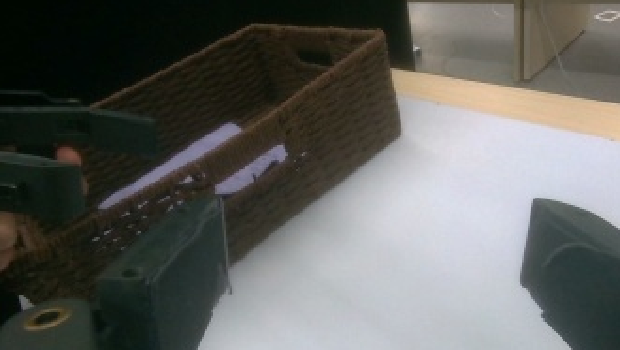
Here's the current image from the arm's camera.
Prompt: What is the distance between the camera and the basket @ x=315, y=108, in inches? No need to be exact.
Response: 15

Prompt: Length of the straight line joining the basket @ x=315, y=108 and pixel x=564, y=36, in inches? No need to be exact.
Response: 76

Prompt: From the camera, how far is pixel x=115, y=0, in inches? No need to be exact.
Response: 39

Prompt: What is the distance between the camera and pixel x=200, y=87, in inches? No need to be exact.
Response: 23

